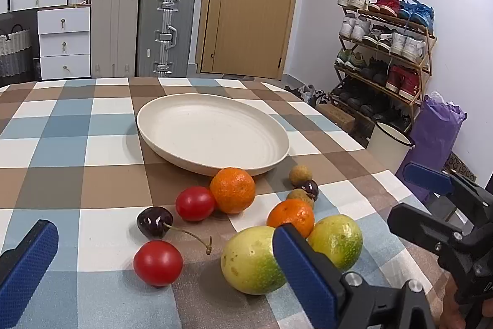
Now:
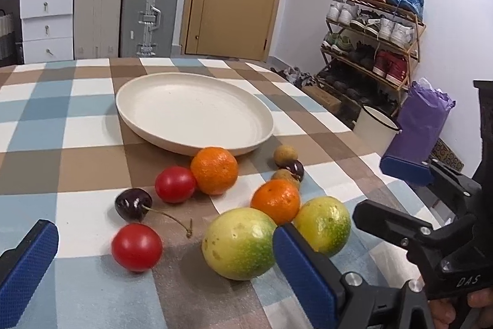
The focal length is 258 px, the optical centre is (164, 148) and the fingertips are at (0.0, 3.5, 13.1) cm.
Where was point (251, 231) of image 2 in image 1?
[267, 247]
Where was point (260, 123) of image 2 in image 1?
[276, 143]
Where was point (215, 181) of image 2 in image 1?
[233, 200]
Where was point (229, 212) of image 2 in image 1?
[247, 231]
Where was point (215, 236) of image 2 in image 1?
[233, 253]
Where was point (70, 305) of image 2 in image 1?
[92, 317]
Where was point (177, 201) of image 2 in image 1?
[197, 220]
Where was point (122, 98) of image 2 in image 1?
[142, 118]
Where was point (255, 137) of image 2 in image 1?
[271, 157]
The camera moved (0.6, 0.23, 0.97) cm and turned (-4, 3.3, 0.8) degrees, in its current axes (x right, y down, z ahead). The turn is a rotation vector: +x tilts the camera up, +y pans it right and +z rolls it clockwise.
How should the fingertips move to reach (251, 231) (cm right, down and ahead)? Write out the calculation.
Same point in image 1: (267, 247)
Lens distortion: too large to triangulate
Depth ≈ 15.3 cm
Right of the camera ≈ 5.6 cm
Down from the camera ≈ 5.3 cm
Offset = (right, down, depth) - fingertips = (5.6, 5.3, 15.3) - (0.0, 3.5, 13.1) = (5.6, 1.8, 2.2) cm
Between the fingers? no
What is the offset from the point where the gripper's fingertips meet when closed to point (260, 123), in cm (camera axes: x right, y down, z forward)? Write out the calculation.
Same point in image 1: (276, 143)
Lens distortion: small
Corrected for the turn = (276, 143) rotated by (4, -3.3, -0.8) degrees = (259, 124)
Parallax in x = 259 - 260 = -1 px, too small to triangulate
Depth ≈ 34.4 cm
Right of the camera ≈ 13.6 cm
Down from the camera ≈ -3.5 cm
Offset = (right, down, depth) - fingertips = (13.6, -3.5, 34.4) - (0.0, 3.5, 13.1) = (13.6, -7.0, 21.3) cm
Between the fingers? no
